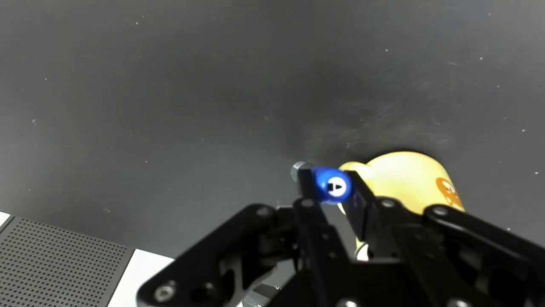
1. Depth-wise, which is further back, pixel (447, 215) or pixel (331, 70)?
Pixel (331, 70)
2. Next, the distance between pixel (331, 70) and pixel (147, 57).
Around 14.6 cm
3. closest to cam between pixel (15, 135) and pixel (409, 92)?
Pixel (409, 92)
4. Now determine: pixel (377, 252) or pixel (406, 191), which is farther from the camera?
Pixel (406, 191)
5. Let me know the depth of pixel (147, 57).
Around 24.9 cm
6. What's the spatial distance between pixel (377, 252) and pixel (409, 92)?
Around 16.4 cm
